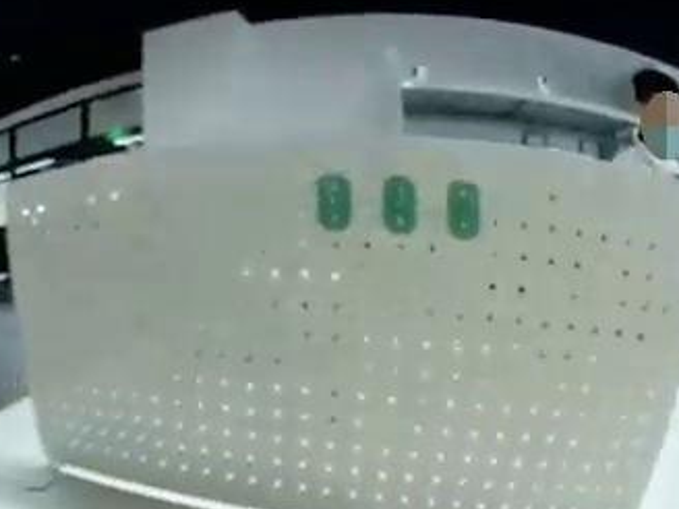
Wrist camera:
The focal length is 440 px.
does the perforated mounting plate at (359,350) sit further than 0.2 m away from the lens Yes.
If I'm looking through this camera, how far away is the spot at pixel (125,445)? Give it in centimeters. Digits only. 40.3
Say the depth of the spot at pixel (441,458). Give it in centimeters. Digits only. 36.0
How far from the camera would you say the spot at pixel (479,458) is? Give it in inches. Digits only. 14.0
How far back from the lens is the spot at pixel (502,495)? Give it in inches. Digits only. 13.9
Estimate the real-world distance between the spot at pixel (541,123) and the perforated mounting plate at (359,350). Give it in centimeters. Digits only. 271.5
